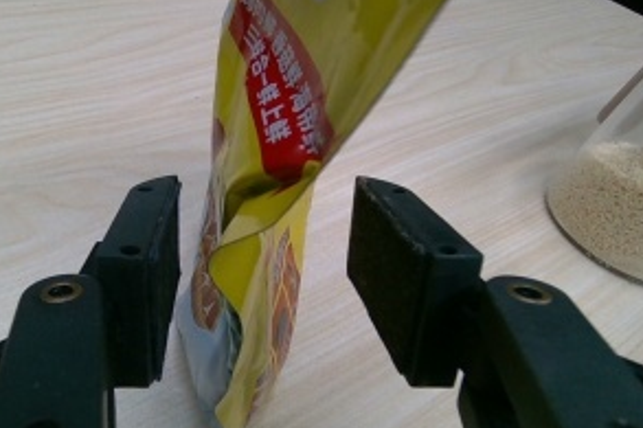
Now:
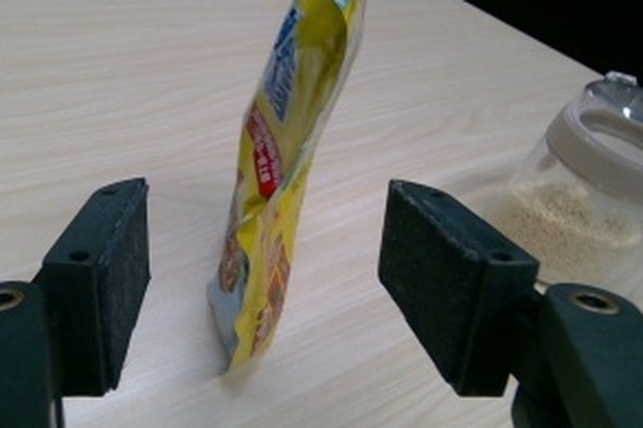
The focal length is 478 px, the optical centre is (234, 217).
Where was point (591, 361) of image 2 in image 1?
on the gripper
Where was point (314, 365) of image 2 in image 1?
[340, 426]
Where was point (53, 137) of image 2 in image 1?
out of view
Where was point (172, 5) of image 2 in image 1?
out of view
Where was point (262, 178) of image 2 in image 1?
[270, 133]
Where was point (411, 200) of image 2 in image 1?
on the gripper
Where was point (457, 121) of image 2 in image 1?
[492, 69]
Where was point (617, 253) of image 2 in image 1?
out of view
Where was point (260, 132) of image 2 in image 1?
[263, 24]
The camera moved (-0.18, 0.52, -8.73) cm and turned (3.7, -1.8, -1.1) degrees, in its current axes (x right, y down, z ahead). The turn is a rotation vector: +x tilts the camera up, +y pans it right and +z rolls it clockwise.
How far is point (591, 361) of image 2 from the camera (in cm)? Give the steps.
Match in image 1: it moves with the camera, so can't triangulate
Estimated depth ≈ 5.8 cm
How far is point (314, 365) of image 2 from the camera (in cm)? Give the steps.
Match in image 1: (340, 426)
Lens distortion: small
Corrected for the turn = (340, 426) rotated by (-3.7, 1.8, 1.1) degrees = (355, 468)
Disparity in y = 468 − 365 = 103 px
Pixels from centre = 468 − 217 = 251 px
Depth = (focal length × move down − pixels from centre × move ahead) ÷ disparity = (478 × 0.52 − 251 × (-8.73)) ÷ 103 = (248.56 − (-2191.23)) ÷ 103 = 2439.79 ÷ 103 = 23.7 cm
